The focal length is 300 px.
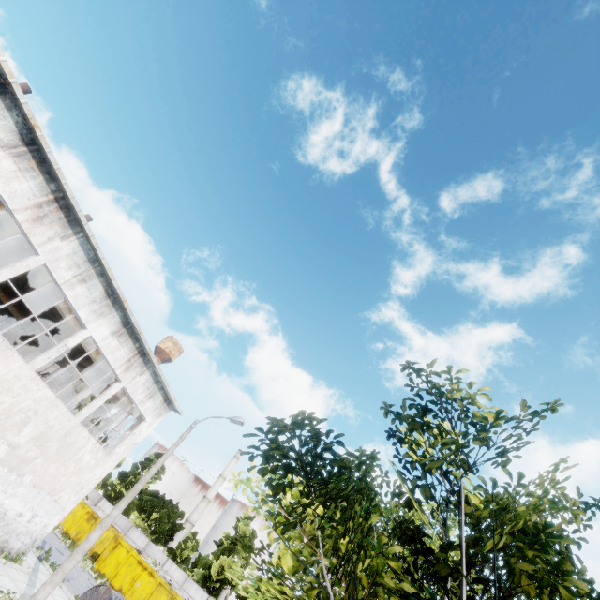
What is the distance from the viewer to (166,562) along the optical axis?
102ft

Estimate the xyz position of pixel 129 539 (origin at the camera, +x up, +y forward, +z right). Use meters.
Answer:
(-26.17, 32.78, -18.59)

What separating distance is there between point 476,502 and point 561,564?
1.40m

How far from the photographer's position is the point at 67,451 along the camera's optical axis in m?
15.6

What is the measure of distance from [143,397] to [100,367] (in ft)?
11.0

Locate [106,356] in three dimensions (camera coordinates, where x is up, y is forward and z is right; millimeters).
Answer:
(-3024, 15992, -10320)

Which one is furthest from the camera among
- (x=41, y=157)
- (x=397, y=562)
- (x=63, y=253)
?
(x=63, y=253)

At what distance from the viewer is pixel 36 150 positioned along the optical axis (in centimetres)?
1129

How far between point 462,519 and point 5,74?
16494 millimetres

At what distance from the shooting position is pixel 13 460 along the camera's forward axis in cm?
1348

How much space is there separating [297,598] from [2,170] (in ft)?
49.5

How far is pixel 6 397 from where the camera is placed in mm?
12578

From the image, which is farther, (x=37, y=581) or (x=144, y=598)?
(x=144, y=598)

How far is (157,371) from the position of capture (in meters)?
19.0

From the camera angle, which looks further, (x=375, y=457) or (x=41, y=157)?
(x=41, y=157)

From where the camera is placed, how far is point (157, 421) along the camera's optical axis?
67.2 ft

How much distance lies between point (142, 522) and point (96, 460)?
28439 mm

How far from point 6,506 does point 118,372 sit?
702 cm

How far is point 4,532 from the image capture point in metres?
14.0

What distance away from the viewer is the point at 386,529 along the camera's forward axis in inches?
240

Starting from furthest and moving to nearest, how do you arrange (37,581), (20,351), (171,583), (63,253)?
(20,351) → (171,583) → (37,581) → (63,253)

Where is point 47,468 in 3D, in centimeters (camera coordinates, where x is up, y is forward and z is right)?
(-834, 1488, -1253)

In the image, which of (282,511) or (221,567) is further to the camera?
(221,567)
